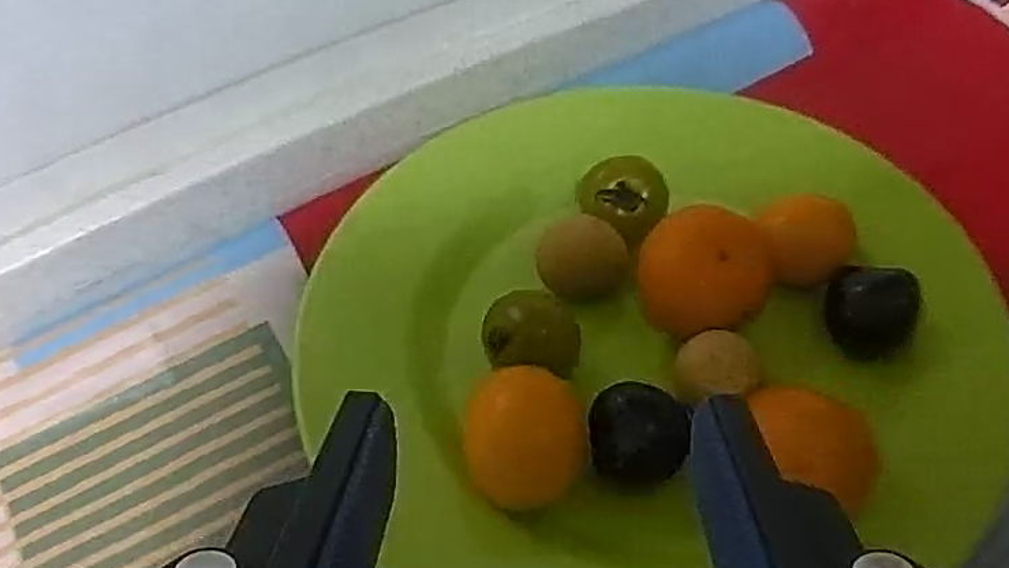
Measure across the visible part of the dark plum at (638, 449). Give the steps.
Physical size ~ 2.8 cm
Edge pixels: (638, 382), (638, 488)
Size in pixels = 488 - 382 = 106 px
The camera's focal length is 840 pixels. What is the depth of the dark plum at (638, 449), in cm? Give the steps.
Depth = focal length * physical size / size in pixels = 840 * 2.8 / 106 = 22.2 cm
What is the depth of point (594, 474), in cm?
22.0
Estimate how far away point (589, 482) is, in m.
0.219
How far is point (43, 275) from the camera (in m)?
0.236
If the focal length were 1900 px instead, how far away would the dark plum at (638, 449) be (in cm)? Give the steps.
Depth = focal length * physical size / size in pixels = 1900 * 2.8 / 106 = 50.2 cm
